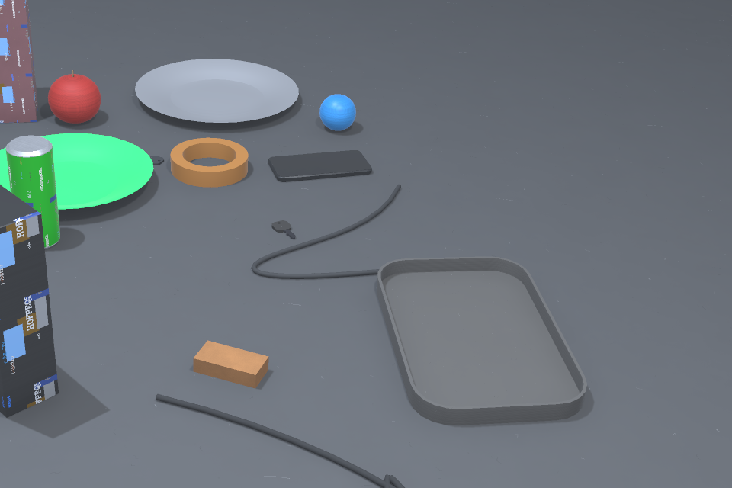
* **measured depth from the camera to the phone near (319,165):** 1.55 m
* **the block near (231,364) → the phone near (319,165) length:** 0.50 m
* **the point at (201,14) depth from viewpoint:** 2.10 m
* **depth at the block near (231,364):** 1.12 m
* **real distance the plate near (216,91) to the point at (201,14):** 0.39 m
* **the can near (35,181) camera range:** 1.27 m
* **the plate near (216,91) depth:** 1.77 m
